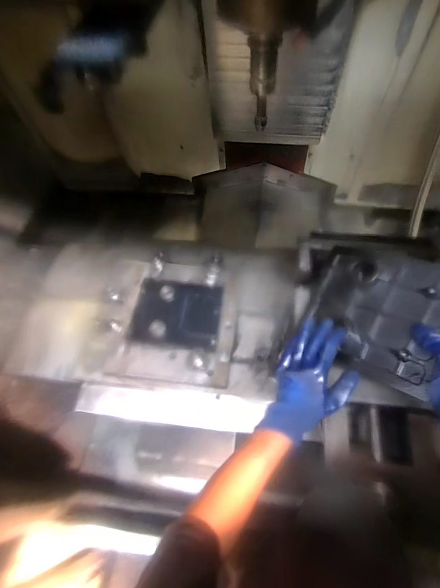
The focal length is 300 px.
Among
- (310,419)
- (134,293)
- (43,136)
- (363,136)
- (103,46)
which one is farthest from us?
(43,136)

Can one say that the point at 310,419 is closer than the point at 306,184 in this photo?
Yes

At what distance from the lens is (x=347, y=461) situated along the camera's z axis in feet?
1.922

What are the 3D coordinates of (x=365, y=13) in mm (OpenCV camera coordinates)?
(480, -921, 980)

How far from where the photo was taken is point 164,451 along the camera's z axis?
1029 mm

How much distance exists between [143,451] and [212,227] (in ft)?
3.853

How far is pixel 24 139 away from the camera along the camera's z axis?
1509 mm

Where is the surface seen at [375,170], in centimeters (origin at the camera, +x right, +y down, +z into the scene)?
(75.1, -59.1, 141.7)

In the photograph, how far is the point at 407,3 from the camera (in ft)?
3.066

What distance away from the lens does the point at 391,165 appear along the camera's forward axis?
1369 millimetres

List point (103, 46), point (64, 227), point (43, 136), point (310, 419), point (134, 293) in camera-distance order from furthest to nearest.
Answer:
point (64, 227) > point (43, 136) > point (134, 293) > point (103, 46) > point (310, 419)

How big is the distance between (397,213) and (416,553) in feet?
4.757

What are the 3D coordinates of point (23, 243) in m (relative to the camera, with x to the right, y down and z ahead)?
(-1.066, -0.270, 1.685)

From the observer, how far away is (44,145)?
157.3cm

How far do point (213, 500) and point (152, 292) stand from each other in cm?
60.3

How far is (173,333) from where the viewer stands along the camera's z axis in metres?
0.830

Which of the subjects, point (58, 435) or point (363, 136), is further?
point (363, 136)

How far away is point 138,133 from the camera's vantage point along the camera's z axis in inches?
57.11

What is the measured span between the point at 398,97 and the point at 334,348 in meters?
1.229

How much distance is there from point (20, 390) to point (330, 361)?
1357 millimetres

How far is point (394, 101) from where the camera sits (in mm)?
1172

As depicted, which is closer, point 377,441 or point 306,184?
point 377,441

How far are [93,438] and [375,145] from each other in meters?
1.733
